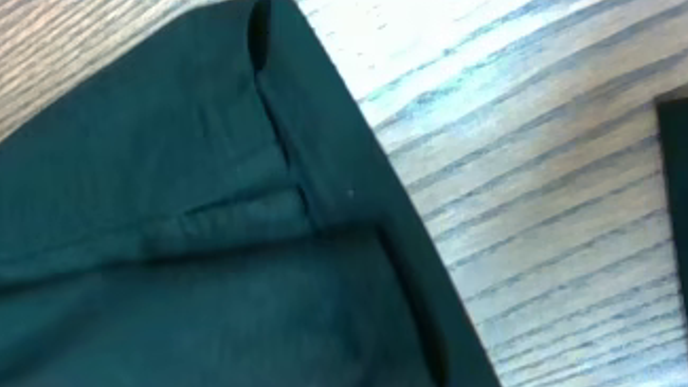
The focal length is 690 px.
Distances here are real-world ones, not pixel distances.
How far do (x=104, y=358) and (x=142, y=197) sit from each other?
6.9 centimetres

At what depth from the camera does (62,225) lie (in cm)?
25.1

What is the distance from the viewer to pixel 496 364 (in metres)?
0.23

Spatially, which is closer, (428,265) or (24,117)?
(428,265)

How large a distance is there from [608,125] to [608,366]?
77 mm

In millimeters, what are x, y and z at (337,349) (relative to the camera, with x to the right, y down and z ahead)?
(-2, 55, 239)

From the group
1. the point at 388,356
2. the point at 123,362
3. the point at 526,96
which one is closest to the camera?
the point at 526,96

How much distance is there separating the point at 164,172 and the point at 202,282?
42mm

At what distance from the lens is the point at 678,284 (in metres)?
0.21

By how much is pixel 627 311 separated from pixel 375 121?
0.325 ft

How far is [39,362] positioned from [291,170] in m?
0.14

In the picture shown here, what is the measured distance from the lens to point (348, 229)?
0.23 meters

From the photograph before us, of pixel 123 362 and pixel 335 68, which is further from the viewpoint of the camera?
pixel 123 362

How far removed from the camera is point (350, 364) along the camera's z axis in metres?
0.24

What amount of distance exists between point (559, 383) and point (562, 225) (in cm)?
5.4

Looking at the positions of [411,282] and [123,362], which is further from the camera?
[123,362]

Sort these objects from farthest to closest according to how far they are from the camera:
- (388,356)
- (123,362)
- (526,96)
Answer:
(123,362), (388,356), (526,96)

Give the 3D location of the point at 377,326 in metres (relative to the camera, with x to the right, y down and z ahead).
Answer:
(0.011, 0.046, 0.234)

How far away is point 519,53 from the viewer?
0.688ft

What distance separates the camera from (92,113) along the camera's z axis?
0.784ft

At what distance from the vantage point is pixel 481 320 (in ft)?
0.75

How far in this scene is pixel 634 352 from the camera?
0.722 ft

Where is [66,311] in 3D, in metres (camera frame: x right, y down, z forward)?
(-0.109, 0.046, 0.259)
